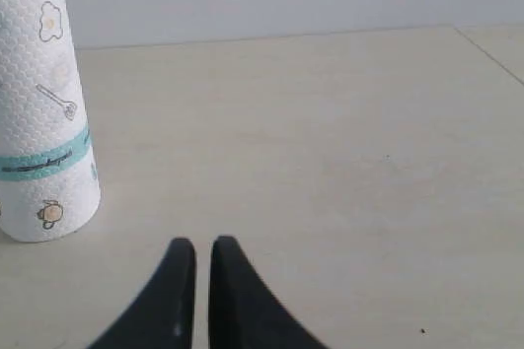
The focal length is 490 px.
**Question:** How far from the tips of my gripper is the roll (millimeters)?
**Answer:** 227 mm

